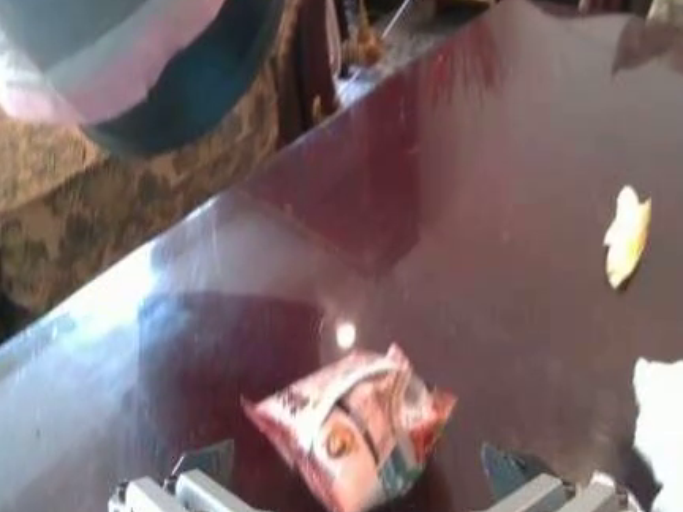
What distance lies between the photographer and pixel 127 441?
1.100 ft

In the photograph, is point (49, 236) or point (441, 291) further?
point (49, 236)

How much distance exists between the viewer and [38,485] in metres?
0.319

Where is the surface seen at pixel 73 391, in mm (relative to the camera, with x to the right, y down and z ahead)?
(-197, 74, 367)

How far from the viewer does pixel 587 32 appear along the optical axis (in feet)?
2.296

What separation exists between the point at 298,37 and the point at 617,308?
0.813m

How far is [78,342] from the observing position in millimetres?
398

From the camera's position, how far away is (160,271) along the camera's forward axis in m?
0.447

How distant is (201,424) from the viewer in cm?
33.9

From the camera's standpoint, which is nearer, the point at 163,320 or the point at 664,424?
the point at 664,424

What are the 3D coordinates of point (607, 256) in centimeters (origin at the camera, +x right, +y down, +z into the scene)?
(21.0, 0.1, 40.9)

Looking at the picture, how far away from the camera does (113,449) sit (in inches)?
13.10

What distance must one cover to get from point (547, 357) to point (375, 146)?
0.262 meters

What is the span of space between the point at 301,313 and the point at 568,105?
0.368 m

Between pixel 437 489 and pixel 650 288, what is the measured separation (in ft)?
0.689

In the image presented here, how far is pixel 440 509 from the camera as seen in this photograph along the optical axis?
0.280 m

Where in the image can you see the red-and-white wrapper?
(351, 429)

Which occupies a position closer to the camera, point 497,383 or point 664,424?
point 664,424
